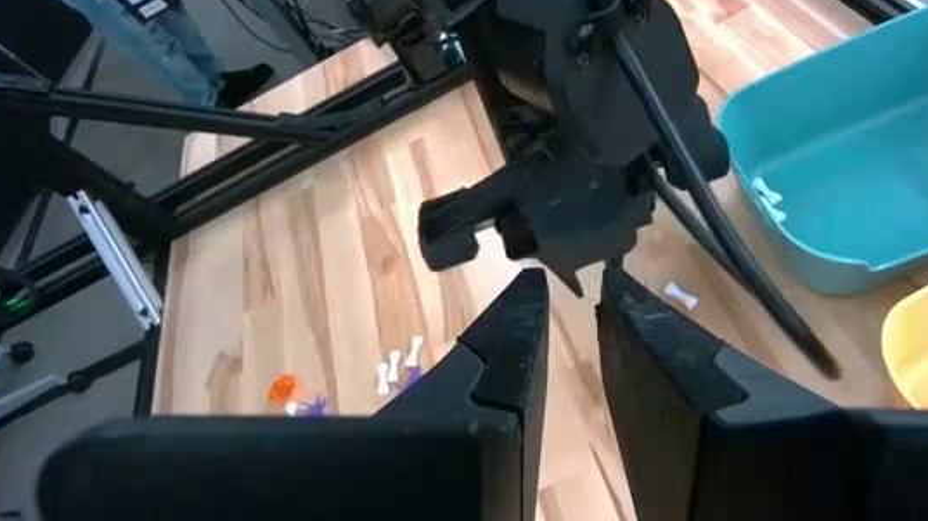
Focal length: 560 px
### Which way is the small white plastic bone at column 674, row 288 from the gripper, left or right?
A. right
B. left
A

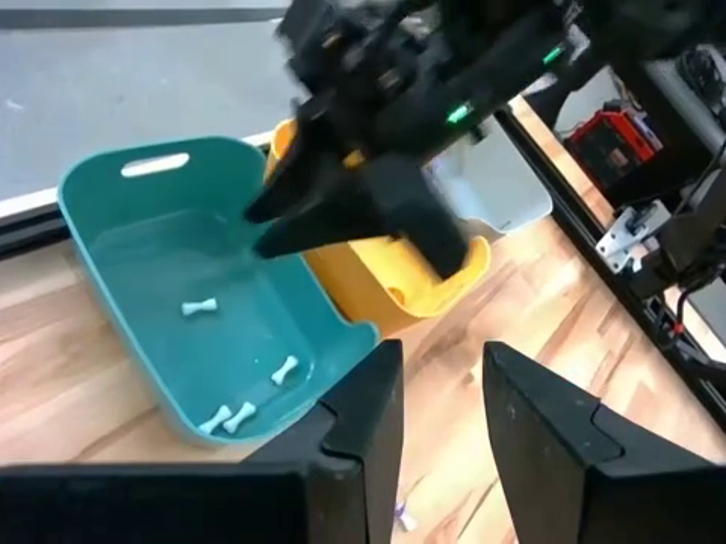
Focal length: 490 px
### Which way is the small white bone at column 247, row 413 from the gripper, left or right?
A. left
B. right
A

